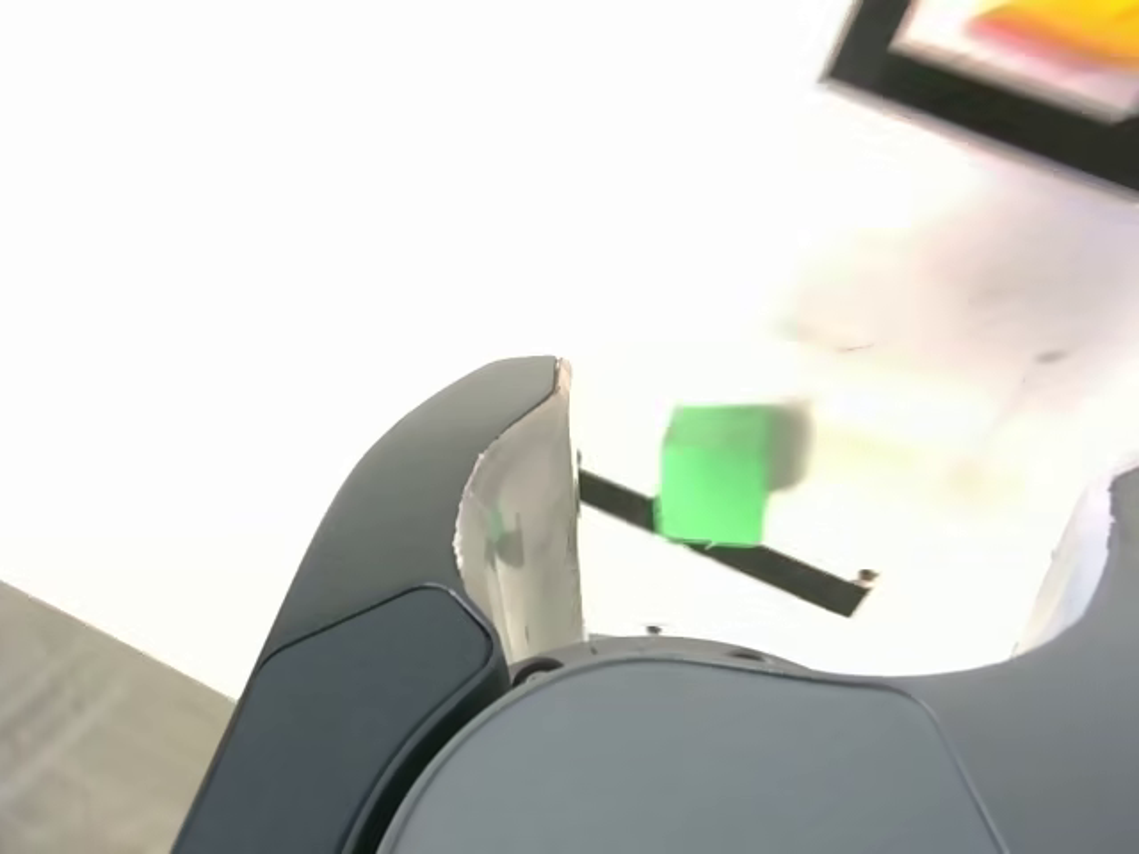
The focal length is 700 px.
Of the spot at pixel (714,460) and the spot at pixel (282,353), the spot at pixel (282,353) is lower.
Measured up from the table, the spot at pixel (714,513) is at 4 centimetres.
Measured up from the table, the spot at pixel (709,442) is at 3 centimetres.
